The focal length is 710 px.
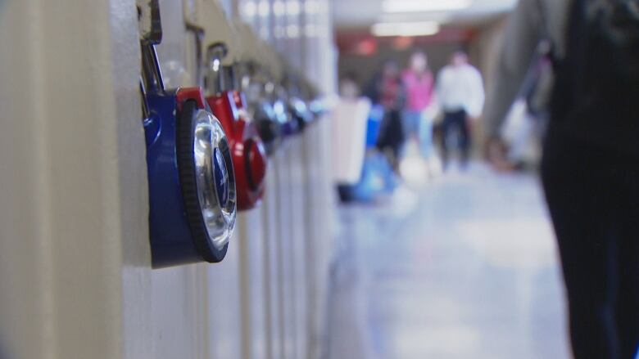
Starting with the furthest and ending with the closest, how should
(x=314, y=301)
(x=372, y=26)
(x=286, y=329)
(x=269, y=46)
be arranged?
(x=372, y=26) → (x=314, y=301) → (x=286, y=329) → (x=269, y=46)

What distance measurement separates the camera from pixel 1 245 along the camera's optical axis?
298 mm

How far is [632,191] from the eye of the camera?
130cm

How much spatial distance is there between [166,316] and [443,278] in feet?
9.91

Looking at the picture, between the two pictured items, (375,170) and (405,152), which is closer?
(375,170)

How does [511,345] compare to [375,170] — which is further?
[375,170]

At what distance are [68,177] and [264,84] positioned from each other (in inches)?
20.9

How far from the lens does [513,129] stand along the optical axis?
8672 mm

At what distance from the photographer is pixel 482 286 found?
3201 mm

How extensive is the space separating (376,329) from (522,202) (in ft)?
12.7

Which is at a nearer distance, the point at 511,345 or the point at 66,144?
the point at 66,144

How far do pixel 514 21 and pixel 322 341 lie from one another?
1250 mm

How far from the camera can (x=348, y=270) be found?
11.9 ft

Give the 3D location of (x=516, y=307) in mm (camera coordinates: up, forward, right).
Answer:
(-516, 2865, 795)

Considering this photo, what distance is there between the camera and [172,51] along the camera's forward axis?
19.5 inches

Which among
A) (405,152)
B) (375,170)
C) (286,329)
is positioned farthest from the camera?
(405,152)

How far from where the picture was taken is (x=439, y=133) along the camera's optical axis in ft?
34.0

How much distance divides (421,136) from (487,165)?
4.79 feet

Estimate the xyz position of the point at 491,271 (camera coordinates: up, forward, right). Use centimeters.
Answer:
(-45, 351, 85)

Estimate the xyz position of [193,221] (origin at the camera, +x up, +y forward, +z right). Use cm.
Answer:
(-2, 34, -6)

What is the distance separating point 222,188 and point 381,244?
3.94 m

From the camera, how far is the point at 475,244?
13.9 feet

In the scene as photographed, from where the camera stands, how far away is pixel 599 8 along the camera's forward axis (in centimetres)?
124
